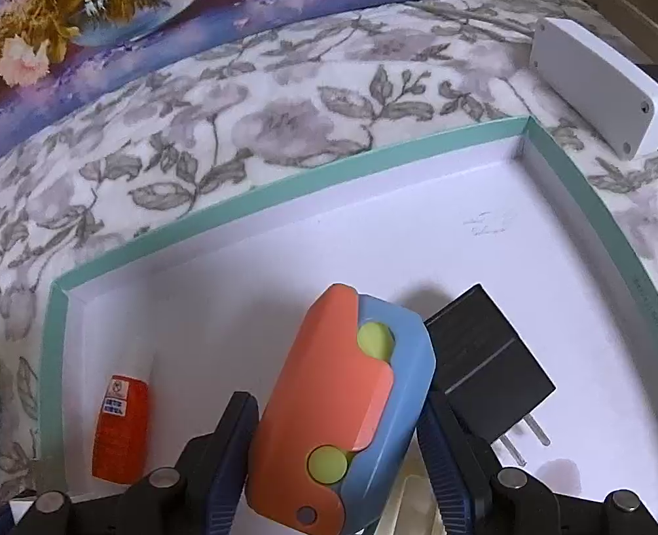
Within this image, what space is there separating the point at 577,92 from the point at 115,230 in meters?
0.33

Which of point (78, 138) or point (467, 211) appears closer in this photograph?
point (467, 211)

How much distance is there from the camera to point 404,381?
4.11 inches

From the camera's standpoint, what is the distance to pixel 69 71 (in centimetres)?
34.8

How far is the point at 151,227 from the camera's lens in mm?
242

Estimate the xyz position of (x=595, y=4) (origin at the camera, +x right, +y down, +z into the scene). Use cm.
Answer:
(34.3, -35.0, 35.5)

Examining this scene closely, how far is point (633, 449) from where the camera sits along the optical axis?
0.402 ft

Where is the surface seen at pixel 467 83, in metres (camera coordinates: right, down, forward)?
(0.097, -0.132, 0.253)

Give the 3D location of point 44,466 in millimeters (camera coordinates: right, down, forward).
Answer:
(-143, 96, 145)

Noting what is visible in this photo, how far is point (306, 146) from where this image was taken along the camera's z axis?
249 millimetres

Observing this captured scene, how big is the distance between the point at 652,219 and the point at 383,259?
162 mm

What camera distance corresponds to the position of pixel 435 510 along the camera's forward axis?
0.11 metres

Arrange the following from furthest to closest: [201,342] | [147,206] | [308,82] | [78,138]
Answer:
[78,138], [308,82], [147,206], [201,342]

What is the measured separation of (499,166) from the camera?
20.9cm

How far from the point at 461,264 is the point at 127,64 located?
15.63 inches

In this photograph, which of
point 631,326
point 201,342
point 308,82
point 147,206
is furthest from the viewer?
point 308,82

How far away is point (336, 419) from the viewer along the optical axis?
99 mm

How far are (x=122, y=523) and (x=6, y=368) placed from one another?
25.3cm

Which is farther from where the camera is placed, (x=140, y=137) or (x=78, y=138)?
(x=78, y=138)

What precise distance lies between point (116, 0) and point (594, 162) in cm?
44.0

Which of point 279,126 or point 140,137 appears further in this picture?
point 140,137

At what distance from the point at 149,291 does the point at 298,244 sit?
0.298ft

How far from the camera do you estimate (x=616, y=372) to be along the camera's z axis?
0.14 m
